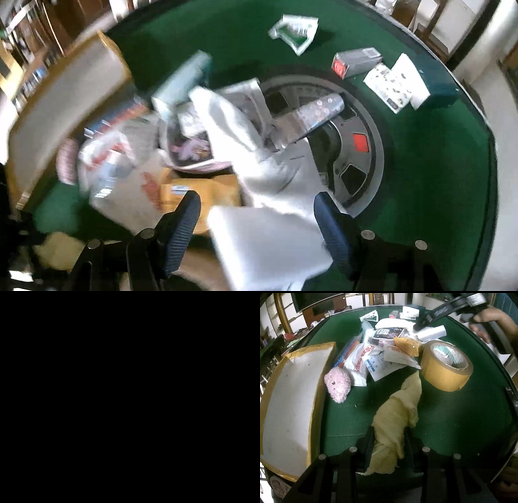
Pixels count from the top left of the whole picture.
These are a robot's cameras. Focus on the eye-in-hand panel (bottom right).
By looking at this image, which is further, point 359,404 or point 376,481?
point 359,404

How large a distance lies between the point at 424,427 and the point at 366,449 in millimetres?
92

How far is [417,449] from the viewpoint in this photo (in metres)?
0.077

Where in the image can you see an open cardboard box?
[291,405]

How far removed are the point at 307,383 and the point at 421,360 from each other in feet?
0.767

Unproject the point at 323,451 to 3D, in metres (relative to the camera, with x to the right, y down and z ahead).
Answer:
(-0.094, 0.076, 0.116)

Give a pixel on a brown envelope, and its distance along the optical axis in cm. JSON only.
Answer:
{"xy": [408, 346], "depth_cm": 18.7}

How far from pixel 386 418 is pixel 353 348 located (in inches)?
6.08

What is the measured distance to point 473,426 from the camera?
0.450ft

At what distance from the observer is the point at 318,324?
1.236 feet

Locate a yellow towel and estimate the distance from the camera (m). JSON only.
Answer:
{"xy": [398, 416], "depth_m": 0.113}

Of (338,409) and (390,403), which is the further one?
(338,409)

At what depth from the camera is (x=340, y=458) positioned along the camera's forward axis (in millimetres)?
62

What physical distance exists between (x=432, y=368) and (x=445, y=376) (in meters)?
0.025

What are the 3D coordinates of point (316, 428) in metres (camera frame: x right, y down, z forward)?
(-0.102, 0.042, 0.119)

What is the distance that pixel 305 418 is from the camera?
0.134m

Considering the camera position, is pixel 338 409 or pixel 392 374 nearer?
pixel 338 409

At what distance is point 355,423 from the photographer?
0.139 m

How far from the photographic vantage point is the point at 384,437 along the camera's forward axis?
107mm

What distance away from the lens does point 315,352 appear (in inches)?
7.47
